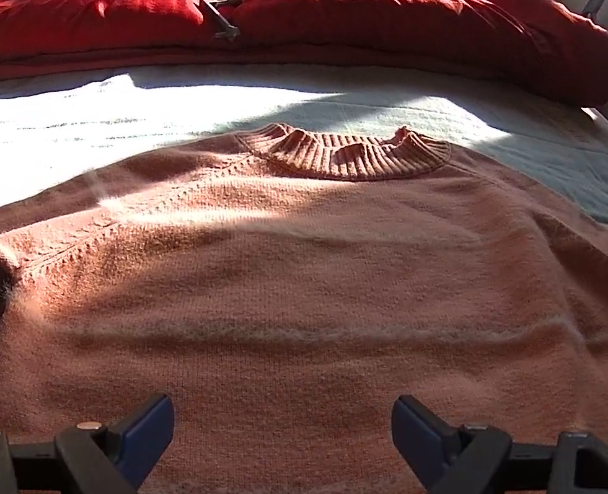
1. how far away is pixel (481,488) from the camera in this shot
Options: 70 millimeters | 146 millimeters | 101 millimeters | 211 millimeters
70 millimeters
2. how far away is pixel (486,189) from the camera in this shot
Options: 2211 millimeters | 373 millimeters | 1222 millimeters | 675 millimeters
373 millimeters
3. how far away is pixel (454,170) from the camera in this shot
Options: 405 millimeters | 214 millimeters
405 millimeters
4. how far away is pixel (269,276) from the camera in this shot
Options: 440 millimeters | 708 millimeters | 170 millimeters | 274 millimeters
274 millimeters
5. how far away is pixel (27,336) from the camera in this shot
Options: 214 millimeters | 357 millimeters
214 millimeters
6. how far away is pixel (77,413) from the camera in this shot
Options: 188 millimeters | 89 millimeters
188 millimeters
